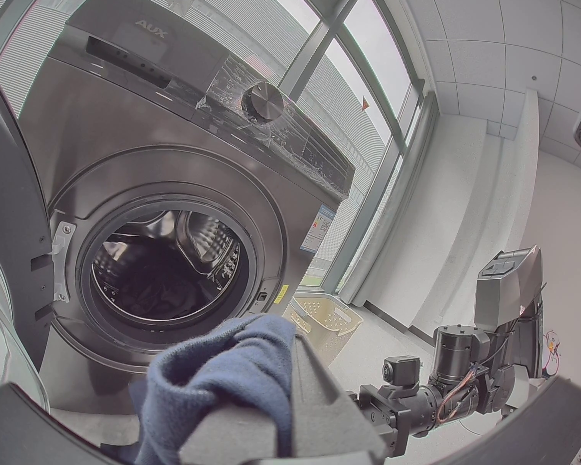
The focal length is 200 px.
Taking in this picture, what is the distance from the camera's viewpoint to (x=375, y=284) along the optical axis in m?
2.338

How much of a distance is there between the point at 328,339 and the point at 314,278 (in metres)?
1.397

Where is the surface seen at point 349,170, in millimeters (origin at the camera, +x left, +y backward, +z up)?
(-141, -453, 146)

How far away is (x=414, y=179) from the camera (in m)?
2.200

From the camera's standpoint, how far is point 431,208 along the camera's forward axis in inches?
82.31

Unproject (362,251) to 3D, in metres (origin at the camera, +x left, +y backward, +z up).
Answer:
(-0.813, -2.184, -0.214)

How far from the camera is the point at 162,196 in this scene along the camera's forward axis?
237 mm

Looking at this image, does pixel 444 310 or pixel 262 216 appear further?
pixel 444 310

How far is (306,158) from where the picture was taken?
0.347 m

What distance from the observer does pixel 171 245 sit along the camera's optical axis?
1.741ft

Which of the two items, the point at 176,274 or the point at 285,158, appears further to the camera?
the point at 176,274

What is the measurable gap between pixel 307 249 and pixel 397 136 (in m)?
2.315

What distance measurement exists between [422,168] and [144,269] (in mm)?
2862

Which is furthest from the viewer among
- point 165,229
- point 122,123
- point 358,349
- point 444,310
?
point 444,310

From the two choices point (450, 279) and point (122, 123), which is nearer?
point (122, 123)

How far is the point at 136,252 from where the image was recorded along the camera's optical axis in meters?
0.468

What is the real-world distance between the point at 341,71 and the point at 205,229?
150.9cm

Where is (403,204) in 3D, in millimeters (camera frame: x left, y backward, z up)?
(-1372, -2233, 330)

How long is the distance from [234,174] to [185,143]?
0.281ft

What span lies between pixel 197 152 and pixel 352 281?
2.212 meters

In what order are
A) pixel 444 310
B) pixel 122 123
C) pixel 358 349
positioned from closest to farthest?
pixel 122 123
pixel 358 349
pixel 444 310

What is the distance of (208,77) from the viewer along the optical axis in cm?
20.0

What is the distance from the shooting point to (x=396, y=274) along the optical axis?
2213 millimetres
